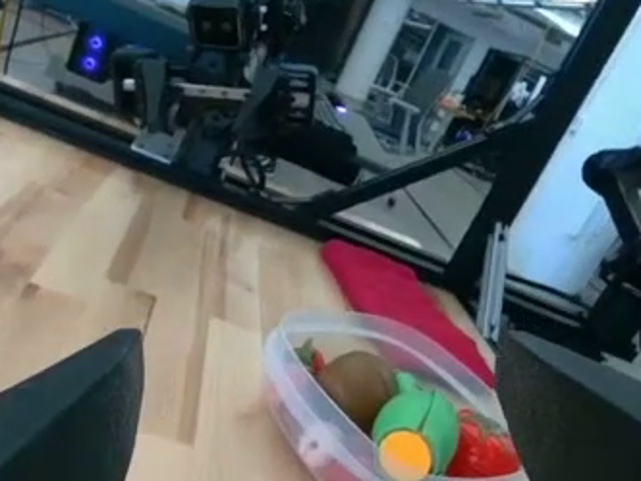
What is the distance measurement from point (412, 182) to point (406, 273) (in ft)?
0.394

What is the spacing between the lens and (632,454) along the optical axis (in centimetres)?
7.6

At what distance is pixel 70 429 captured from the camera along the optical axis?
72 mm

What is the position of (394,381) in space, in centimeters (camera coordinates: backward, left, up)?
(-44.9, -5.1, -10.0)

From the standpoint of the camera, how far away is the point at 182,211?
71.9 cm

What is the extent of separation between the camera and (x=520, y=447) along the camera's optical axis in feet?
0.332

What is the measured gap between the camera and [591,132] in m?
3.805

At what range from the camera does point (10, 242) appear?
491 mm

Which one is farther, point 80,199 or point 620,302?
point 620,302

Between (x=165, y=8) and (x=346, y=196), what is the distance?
1.819 ft

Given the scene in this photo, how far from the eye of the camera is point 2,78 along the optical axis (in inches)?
31.76

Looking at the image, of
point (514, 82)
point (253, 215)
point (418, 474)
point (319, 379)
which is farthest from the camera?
point (514, 82)

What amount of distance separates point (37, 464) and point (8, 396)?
0.046 ft

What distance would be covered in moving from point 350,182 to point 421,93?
12.975 feet

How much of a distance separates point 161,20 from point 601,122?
3298 mm

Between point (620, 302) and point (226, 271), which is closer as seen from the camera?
point (226, 271)

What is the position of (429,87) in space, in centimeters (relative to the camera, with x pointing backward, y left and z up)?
(-477.8, -80.1, 114.2)

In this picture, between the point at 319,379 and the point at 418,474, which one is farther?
the point at 319,379

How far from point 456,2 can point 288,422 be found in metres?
4.875

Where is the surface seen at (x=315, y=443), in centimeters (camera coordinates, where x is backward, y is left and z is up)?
(-37.3, 0.4, -12.1)

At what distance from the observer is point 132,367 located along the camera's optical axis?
9.5 centimetres

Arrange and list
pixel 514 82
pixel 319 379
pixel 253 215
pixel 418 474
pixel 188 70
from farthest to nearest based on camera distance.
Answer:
pixel 514 82, pixel 253 215, pixel 188 70, pixel 319 379, pixel 418 474

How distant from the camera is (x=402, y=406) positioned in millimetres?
395
